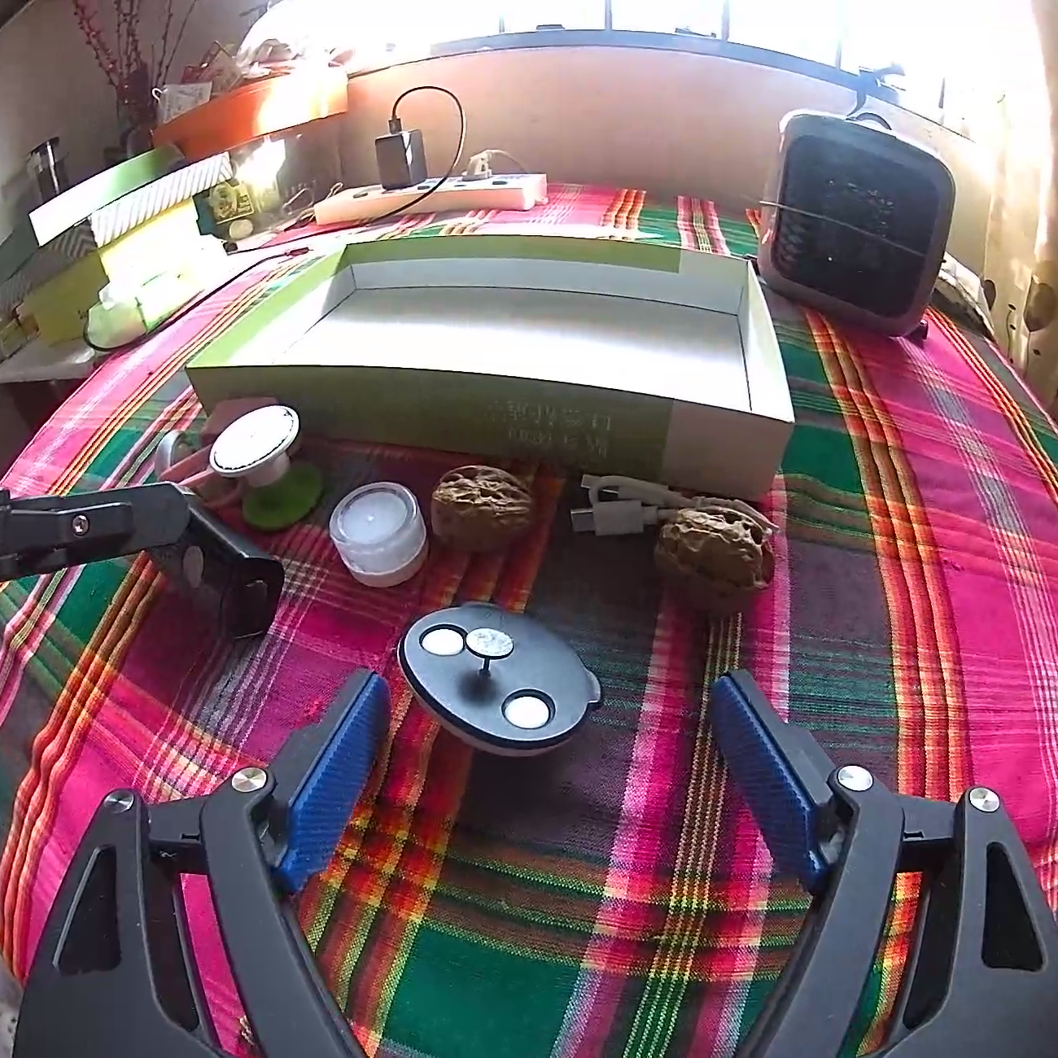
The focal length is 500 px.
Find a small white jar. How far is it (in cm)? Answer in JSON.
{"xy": [379, 534], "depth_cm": 13.3}
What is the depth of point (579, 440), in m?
0.159
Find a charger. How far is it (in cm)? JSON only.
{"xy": [400, 159], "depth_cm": 38.9}
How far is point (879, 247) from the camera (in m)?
0.201
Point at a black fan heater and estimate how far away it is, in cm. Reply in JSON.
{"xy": [859, 220], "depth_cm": 19.8}
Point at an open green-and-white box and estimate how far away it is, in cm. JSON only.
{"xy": [518, 326], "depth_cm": 23.4}
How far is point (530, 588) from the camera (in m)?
0.142
